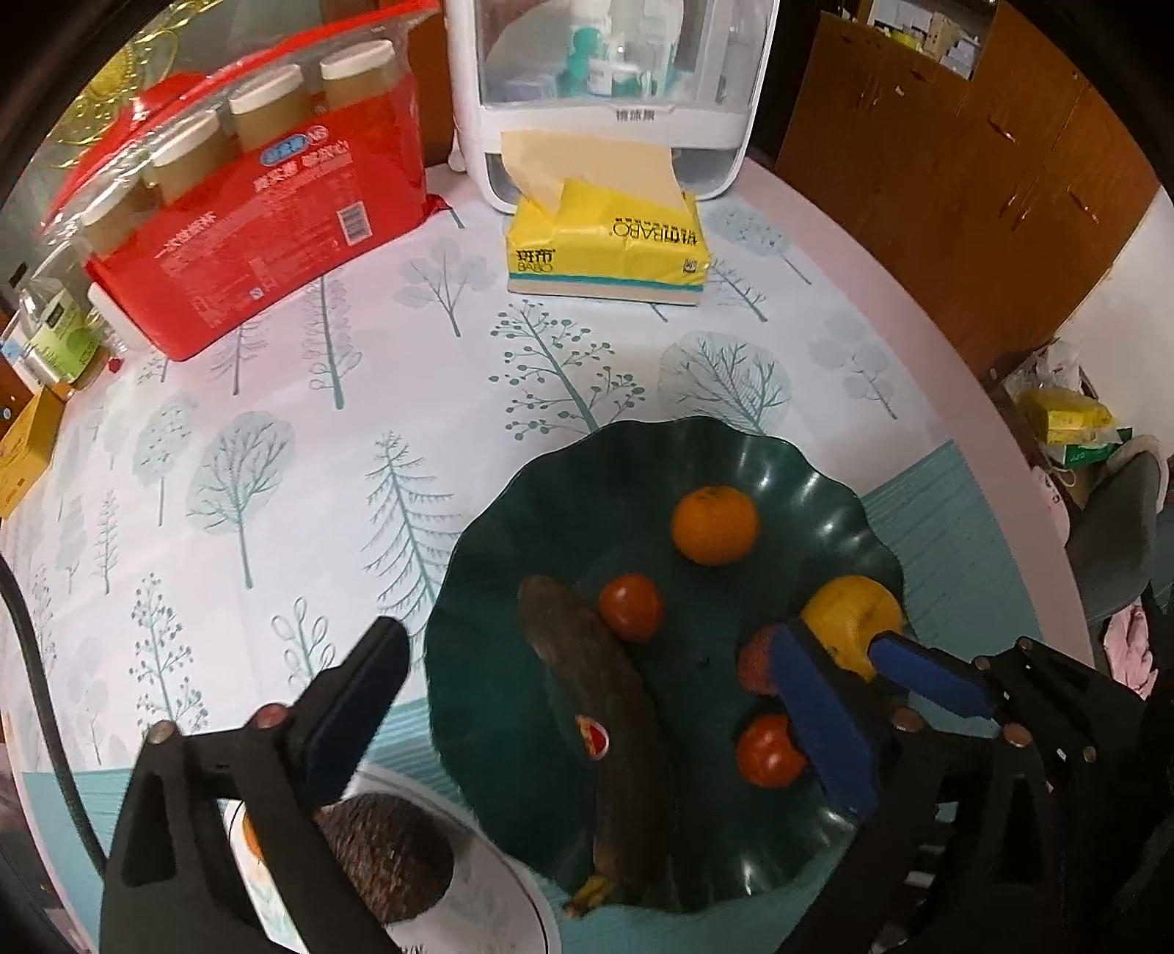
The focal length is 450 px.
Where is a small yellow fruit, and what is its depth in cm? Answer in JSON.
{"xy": [850, 610], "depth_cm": 16.3}
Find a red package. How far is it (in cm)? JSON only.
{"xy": [271, 180], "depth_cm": 19.6}
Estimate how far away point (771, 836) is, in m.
0.154
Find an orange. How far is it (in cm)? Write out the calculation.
Location: (715, 521)
Opposite edges: (714, 486), (714, 565)
Size in the image = 565 − 486 = 79 px
Real size ≈ 3.6 cm
Distance from the camera = focal length × real size ÷ size in the image = 450 × 3.6 ÷ 79 = 20.5 cm
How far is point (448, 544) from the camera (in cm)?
22.0
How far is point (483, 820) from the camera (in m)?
0.146
